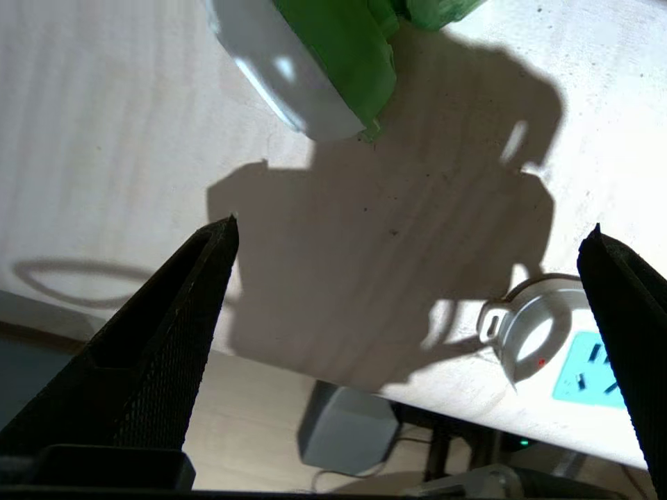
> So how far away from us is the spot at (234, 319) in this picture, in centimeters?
21.4 cm
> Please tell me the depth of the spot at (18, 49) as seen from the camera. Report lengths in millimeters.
177 mm
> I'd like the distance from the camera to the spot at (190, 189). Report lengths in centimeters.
19.1 cm
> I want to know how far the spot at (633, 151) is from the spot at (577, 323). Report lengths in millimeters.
70 mm
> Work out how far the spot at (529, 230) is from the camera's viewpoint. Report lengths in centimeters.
18.1 cm
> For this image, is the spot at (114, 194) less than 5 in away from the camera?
nope
